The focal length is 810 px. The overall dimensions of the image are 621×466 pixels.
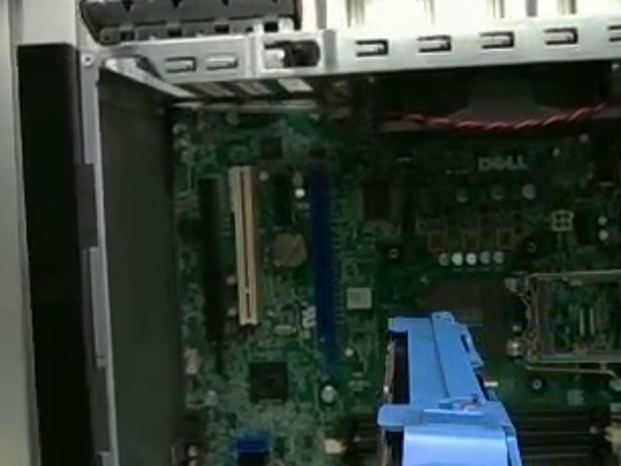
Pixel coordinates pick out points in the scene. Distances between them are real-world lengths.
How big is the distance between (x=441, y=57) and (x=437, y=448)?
0.176 metres

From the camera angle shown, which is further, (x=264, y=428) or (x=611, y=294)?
(x=264, y=428)

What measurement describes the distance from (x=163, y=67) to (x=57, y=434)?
0.138 meters

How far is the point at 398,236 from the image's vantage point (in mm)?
438

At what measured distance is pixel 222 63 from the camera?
0.286 metres

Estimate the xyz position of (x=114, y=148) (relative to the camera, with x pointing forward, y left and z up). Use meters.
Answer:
(0.334, 0.078, 0.034)

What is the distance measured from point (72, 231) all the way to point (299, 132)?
17.4cm

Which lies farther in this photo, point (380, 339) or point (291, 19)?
point (380, 339)

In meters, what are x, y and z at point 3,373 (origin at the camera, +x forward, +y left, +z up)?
(0.491, 0.179, -0.082)

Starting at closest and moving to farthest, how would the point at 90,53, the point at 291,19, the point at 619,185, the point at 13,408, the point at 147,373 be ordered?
the point at 90,53 → the point at 291,19 → the point at 147,373 → the point at 619,185 → the point at 13,408

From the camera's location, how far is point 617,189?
419 mm

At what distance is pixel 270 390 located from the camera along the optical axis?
1.474 feet

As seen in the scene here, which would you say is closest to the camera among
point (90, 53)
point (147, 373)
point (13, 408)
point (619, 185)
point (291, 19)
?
point (90, 53)

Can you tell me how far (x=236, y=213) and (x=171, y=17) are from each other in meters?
0.128

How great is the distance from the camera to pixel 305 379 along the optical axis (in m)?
0.448

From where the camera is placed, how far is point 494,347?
1.418 feet

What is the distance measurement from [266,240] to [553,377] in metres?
0.173

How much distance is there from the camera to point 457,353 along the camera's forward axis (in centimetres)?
19.7

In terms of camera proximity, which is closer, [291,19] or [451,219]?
[291,19]

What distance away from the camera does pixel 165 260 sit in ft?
1.428

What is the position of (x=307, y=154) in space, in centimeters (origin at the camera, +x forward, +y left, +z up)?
(44.3, 0.1, 4.3)

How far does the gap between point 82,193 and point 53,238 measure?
1.9 centimetres

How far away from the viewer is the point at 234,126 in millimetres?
447
